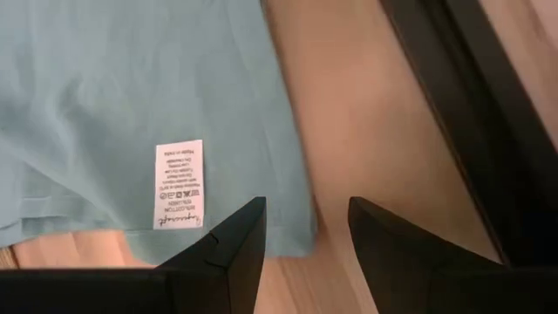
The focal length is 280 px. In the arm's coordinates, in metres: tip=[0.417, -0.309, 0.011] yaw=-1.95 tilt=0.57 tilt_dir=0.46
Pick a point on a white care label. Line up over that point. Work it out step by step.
White care label: pixel (179, 161)
Where the gripper would land: (313, 203)
Gap right in the image ≈ -0.073 m
Gap up in the image ≈ 0.017 m
Image right, in the arm's axes = (cos(yaw), sin(yaw)) = (cos(-1.95), sin(-1.95)) = (-0.370, -0.929)
Image up, in the arm's axes = (-sin(yaw), cos(yaw)) = (0.929, -0.370)
Move = gap right × image right + gap up × image up = -0.073 × (-0.370, -0.929) + 0.017 × (0.929, -0.370) = (0.043, 0.062) m
New position = tip + move = (0.417, -0.309) + (0.043, 0.062) = (0.460, -0.247) m
Length of the move = √(0.043² + 0.062²) = 0.075 m
Lined up before the move (within 0.02 m)? 0.075 ≥ 0.02, so no
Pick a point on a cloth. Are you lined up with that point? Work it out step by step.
Cloth: pixel (134, 74)
Where the gripper would land: (313, 203)
Gap right in the image ≈ -0.104 m
Gap up in the image ≈ 0.065 m
Image right, in the arm's axes = (cos(yaw), sin(yaw)) = (cos(-1.95), sin(-1.95)) = (-0.370, -0.929)
Image up, in the arm's axes = (-sin(yaw), cos(yaw)) = (0.929, -0.370)
Move = gap right × image right + gap up × image up = -0.104 × (-0.370, -0.929) + 0.065 × (0.929, -0.370) = (0.099, 0.073) m
New position = tip + move = (0.417, -0.309) + (0.099, 0.073) = (0.516, -0.236) m
Length of the move = √(0.099² + 0.073²) = 0.123 m
Lined up (within 0.02 m)? 0.123 ≥ 0.02, so no
